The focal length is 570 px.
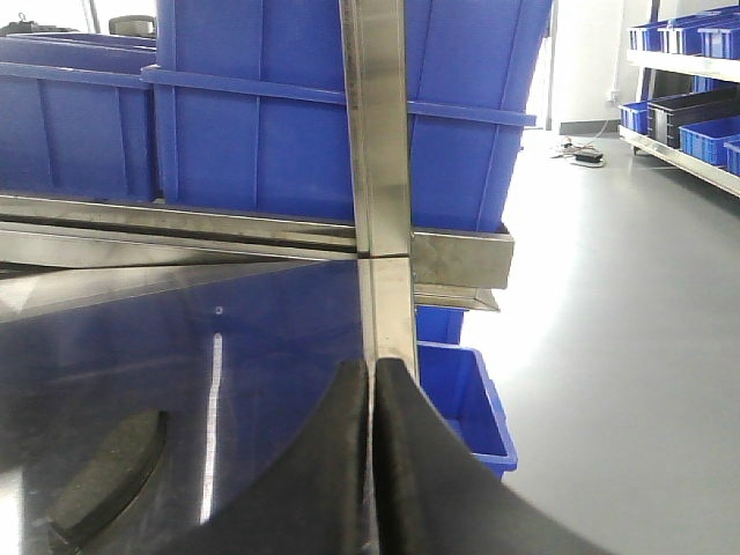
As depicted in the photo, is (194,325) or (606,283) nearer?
(194,325)

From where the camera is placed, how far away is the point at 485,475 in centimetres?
7.7

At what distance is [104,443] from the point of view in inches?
14.17

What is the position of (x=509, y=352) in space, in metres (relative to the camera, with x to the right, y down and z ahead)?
(0.478, 0.314, 1.969)

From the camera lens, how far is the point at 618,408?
166.0cm

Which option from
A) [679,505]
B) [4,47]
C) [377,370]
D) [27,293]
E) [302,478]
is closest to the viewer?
[302,478]

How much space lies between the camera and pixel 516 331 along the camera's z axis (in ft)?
6.870

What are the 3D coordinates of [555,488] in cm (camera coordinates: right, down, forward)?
(45.1, 55.6, 140.5)

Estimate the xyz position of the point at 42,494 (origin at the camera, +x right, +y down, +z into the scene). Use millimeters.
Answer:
(-193, 138, 339)

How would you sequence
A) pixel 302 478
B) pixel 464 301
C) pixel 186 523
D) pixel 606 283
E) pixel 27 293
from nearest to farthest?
1. pixel 302 478
2. pixel 186 523
3. pixel 27 293
4. pixel 464 301
5. pixel 606 283

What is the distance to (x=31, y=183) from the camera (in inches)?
30.62

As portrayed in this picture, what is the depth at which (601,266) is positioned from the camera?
2.554 meters

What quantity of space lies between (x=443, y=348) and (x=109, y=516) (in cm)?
100.8

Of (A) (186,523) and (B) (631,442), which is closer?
(A) (186,523)

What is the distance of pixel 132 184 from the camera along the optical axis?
775 millimetres

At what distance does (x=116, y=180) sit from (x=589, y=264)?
2252 mm

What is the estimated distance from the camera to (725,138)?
10.008 ft

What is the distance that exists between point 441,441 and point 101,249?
66.9cm

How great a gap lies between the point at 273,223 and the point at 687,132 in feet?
10.761

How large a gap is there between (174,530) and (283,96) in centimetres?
48.9

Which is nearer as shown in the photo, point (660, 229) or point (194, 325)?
point (194, 325)

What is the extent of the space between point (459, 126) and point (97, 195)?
1.615 feet

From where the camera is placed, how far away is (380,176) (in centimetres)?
61.9
